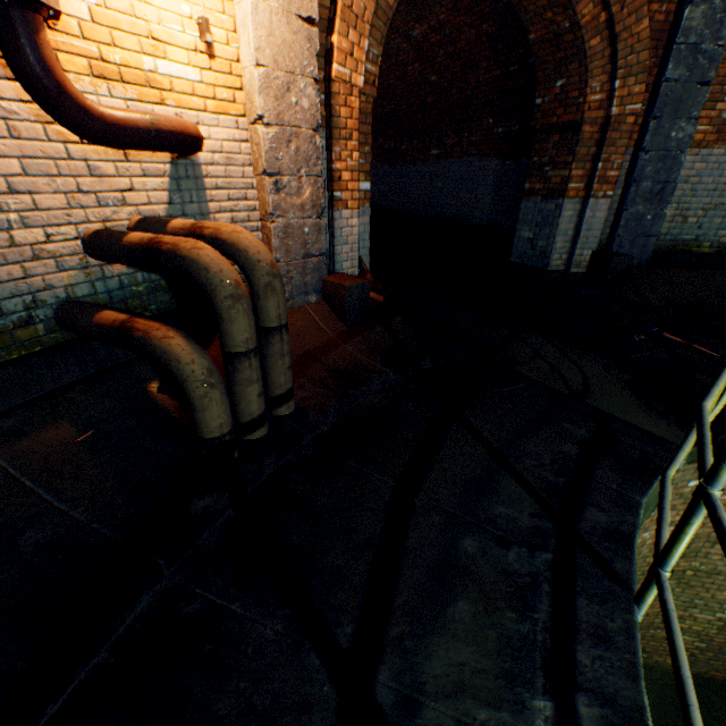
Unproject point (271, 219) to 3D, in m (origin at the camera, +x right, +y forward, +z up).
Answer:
(-0.85, 3.39, 1.34)

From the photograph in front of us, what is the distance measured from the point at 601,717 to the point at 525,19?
23.3 ft

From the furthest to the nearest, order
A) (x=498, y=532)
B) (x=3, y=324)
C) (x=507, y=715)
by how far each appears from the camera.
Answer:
(x=3, y=324) > (x=498, y=532) > (x=507, y=715)

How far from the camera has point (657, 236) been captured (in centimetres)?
582

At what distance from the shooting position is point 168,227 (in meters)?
2.45

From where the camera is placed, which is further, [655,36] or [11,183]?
[655,36]

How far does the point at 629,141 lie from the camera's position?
17.1 feet

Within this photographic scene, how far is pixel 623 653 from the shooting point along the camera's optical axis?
1.48 meters

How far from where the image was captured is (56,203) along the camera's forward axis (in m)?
2.24

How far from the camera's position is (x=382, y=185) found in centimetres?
1198

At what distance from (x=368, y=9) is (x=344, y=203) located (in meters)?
1.67

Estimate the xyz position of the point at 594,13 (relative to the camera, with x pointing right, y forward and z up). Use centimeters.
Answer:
(287, 450, 433)

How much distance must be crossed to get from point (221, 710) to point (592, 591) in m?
1.64

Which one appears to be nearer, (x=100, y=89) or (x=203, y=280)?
(x=203, y=280)

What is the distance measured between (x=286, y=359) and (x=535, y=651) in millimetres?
2034

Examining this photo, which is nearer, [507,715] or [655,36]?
[507,715]

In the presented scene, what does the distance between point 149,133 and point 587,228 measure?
19.4ft

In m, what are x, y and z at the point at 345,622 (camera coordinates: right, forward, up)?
(-0.08, 1.57, -1.12)

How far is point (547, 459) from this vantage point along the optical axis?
249 cm

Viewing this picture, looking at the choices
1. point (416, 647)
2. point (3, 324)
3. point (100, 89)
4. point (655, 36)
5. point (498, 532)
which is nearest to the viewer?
point (416, 647)

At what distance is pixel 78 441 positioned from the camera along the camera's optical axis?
7.10 feet

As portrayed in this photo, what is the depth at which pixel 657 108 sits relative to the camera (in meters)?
4.89

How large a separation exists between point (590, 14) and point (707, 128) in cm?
240
